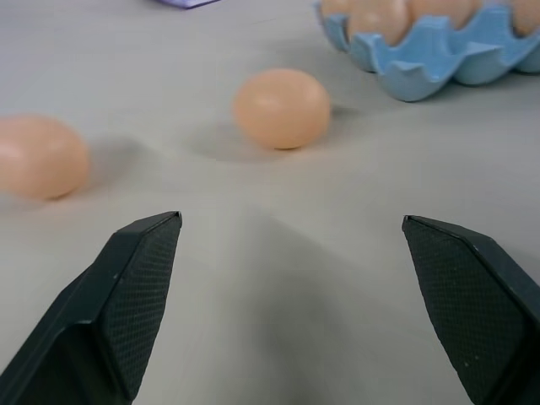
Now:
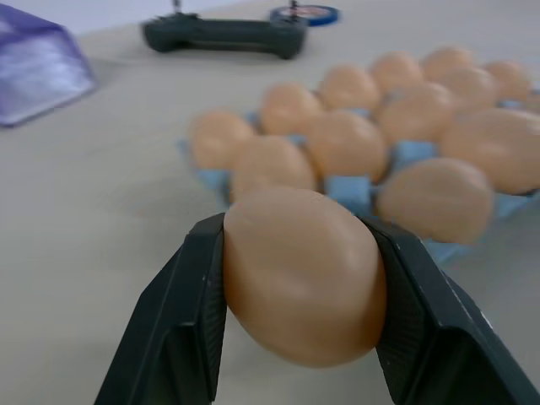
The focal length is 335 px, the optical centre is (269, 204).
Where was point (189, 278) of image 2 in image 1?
on the gripper
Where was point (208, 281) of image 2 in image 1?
on the gripper
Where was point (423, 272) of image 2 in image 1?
on the gripper
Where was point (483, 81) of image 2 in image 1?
out of view
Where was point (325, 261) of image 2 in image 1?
out of view
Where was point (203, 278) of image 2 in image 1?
on the gripper
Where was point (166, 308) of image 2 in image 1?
on the gripper
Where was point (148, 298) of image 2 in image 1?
on the gripper
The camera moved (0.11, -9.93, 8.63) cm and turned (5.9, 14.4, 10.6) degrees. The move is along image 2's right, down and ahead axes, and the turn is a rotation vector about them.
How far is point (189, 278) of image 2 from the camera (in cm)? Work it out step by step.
Same point in image 1: it moves with the camera, so can't triangulate
Depth ≈ 6.6 cm
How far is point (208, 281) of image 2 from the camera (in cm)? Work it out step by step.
Same point in image 1: it moves with the camera, so can't triangulate
Depth ≈ 6.6 cm
